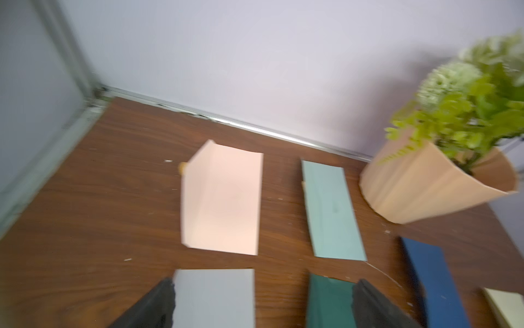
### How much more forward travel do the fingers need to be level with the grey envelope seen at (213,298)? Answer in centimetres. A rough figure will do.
The forward offset of the grey envelope seen at (213,298) from the gripper's fingertips along the gripper's pointing direction is 10 cm.

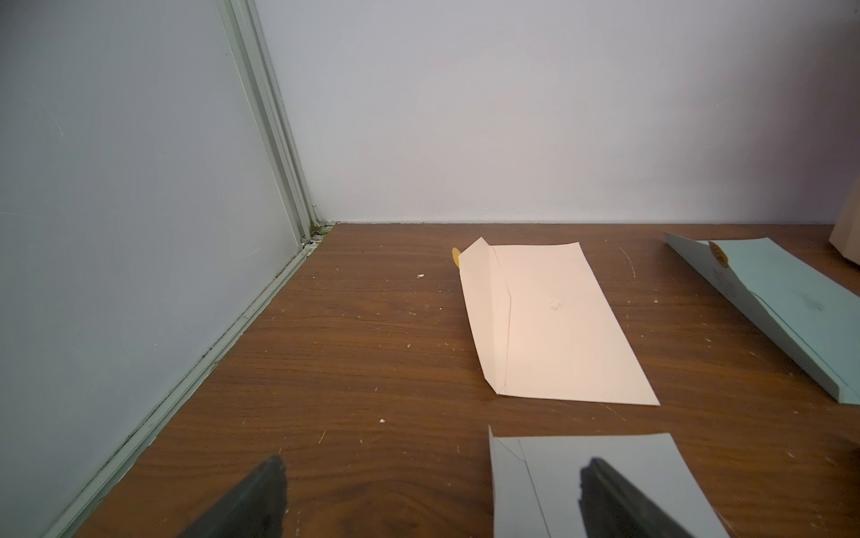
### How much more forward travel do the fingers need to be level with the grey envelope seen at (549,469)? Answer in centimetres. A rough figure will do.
The forward offset of the grey envelope seen at (549,469) from the gripper's fingertips along the gripper's pointing direction is 6 cm.

